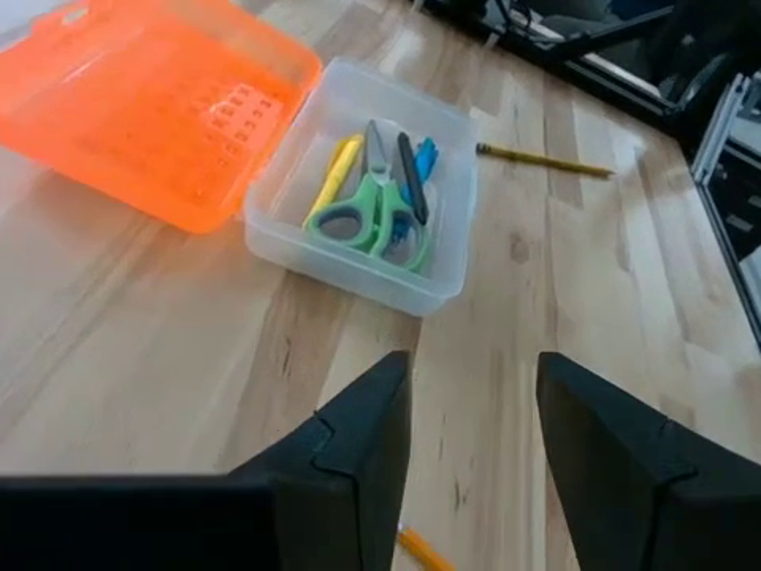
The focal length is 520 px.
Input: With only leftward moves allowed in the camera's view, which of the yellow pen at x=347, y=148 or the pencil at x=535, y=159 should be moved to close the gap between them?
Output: the pencil
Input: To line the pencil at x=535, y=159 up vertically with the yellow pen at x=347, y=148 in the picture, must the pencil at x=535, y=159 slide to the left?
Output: yes
